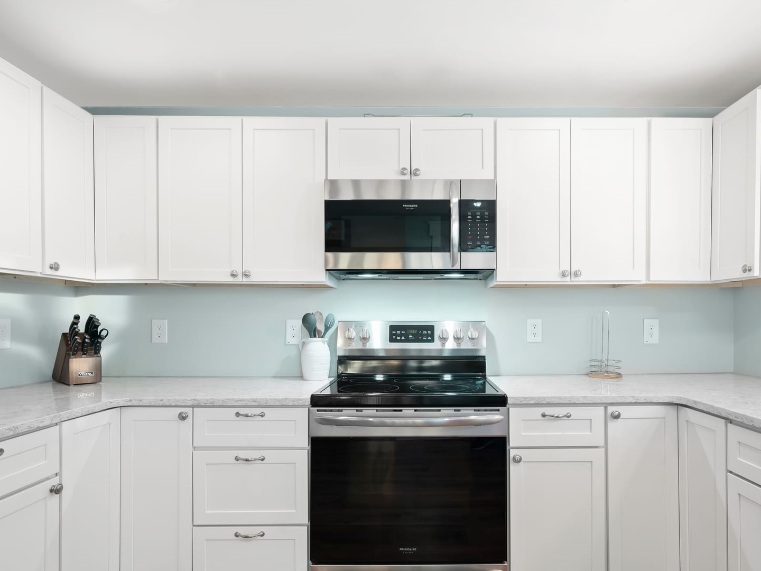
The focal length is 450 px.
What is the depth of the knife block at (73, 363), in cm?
216.0
